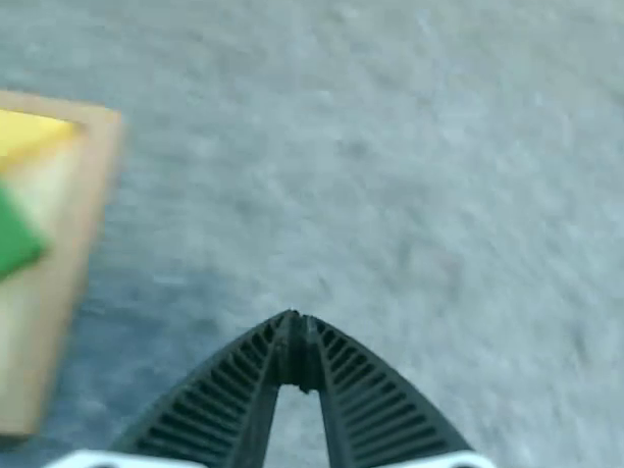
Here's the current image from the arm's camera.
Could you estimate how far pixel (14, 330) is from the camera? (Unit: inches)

6.2 inches

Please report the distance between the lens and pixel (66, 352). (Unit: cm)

15.8 centimetres

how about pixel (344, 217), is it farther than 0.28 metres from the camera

No

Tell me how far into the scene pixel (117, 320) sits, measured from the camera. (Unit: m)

0.165 metres

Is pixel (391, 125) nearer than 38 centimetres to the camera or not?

Yes

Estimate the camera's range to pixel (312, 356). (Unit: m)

0.114 metres

